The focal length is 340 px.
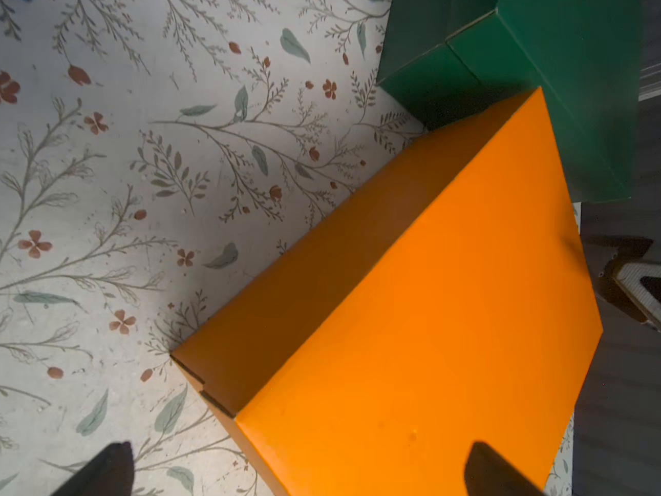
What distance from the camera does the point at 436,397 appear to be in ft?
0.661

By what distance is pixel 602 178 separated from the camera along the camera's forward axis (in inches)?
17.08

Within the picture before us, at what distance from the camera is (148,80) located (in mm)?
218

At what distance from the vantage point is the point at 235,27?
0.857 feet

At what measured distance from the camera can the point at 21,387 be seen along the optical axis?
16.7cm

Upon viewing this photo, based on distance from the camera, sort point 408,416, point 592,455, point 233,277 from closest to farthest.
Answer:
point 408,416 < point 233,277 < point 592,455

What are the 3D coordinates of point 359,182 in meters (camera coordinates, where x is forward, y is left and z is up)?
(0.339, -0.026, 0.058)

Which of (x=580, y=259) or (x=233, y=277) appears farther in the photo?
(x=580, y=259)

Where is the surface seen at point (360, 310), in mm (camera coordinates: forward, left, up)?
(169, -13, -29)

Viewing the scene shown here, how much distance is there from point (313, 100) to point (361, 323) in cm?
21.0

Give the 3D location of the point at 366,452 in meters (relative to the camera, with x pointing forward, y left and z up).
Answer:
(0.164, -0.016, -0.092)

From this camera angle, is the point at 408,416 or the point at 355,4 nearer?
the point at 408,416

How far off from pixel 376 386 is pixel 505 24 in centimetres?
26.1

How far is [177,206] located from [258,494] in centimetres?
21.1

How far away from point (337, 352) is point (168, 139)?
0.570 ft

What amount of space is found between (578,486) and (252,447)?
0.835 metres

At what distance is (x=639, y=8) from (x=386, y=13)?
364 mm

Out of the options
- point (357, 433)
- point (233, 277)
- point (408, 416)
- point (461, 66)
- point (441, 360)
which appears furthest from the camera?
point (461, 66)

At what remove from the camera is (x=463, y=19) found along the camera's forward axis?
28.6cm

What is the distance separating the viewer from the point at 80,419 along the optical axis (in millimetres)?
183

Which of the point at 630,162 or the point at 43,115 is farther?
the point at 630,162

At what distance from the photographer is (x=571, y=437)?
66.8cm

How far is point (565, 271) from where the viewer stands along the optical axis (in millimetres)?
333
